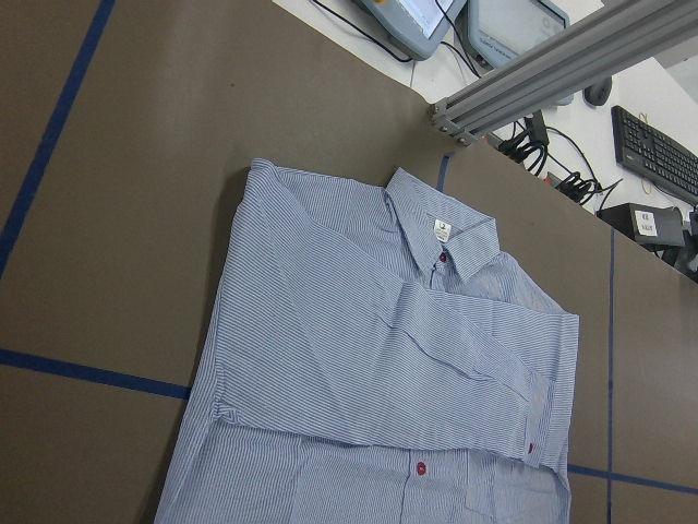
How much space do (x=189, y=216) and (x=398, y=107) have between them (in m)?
0.30

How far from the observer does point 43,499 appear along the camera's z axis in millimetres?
342

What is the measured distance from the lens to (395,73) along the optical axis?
774 millimetres

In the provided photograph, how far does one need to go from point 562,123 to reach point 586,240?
33.8cm

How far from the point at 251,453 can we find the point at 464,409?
0.26 meters

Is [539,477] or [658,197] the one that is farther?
[658,197]

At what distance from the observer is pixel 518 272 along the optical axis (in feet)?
2.26

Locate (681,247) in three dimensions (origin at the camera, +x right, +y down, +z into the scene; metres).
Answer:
(0.738, -0.039, 1.125)

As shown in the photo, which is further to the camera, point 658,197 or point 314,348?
point 658,197

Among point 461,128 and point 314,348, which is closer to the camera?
point 314,348

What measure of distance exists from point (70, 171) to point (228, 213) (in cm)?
12.9

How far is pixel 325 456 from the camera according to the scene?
1.527ft

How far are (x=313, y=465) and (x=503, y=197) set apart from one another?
0.44m

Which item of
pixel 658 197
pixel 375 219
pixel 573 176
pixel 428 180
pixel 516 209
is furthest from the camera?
pixel 658 197

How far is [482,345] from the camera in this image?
61.9cm

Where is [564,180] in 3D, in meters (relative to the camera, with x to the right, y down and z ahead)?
(0.386, -0.151, 0.912)

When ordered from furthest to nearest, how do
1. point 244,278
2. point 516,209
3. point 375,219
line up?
point 516,209 > point 375,219 > point 244,278

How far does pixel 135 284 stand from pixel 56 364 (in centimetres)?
8.0

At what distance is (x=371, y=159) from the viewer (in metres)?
0.57

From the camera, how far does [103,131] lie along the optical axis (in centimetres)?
40.7

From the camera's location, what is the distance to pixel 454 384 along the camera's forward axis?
57.8 centimetres

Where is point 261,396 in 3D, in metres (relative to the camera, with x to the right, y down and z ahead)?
(-0.076, 0.114, 0.439)

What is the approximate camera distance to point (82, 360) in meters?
0.37
